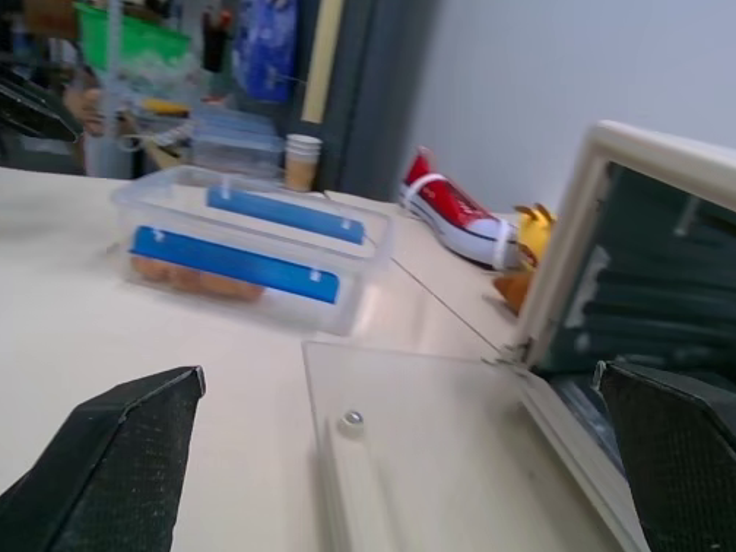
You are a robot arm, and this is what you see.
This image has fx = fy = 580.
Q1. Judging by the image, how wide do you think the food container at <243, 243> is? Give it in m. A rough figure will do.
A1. roughly 0.18 meters

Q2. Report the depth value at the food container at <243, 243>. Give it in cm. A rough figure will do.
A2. Around 41 centimeters.

